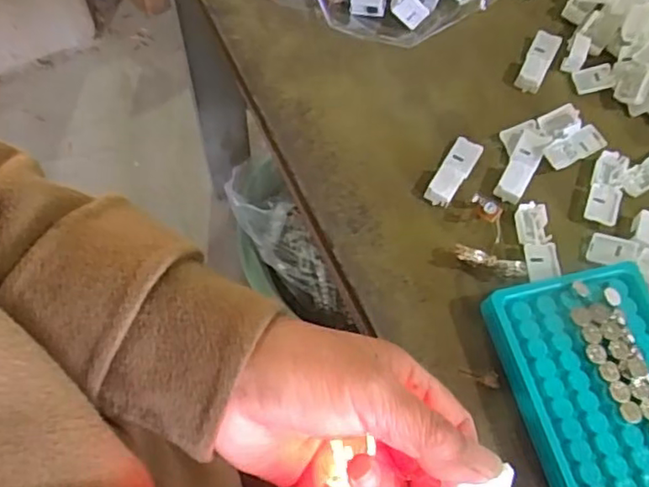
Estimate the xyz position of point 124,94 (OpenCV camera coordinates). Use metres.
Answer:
(-0.427, -0.319, 1.292)

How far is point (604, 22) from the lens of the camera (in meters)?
0.459

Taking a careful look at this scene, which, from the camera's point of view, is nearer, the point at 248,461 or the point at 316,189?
the point at 248,461

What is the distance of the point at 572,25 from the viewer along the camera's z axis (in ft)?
1.551

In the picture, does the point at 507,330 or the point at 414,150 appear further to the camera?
the point at 414,150

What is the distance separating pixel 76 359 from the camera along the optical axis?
23.9 centimetres

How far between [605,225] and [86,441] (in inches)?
13.13

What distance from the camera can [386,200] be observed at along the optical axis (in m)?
0.404

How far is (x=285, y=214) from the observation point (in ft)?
3.348

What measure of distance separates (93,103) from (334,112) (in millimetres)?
1006

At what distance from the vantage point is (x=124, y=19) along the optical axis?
1.348m

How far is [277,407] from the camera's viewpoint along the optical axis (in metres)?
0.230

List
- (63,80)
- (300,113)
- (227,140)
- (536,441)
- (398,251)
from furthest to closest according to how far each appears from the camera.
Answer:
(63,80), (227,140), (300,113), (398,251), (536,441)

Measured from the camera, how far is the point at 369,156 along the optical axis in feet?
1.360

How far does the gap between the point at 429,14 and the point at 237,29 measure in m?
0.146

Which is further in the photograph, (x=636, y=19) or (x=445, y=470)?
(x=636, y=19)

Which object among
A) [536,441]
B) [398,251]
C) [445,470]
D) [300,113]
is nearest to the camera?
[445,470]

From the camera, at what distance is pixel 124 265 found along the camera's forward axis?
24.4cm

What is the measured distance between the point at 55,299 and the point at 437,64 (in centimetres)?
32.6

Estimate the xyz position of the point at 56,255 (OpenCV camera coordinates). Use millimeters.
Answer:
(-108, 5, 242)

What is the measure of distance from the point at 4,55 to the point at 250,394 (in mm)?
1236

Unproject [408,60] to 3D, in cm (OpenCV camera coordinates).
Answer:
(6.3, -13.6, 45.3)

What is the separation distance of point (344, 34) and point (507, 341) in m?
0.255
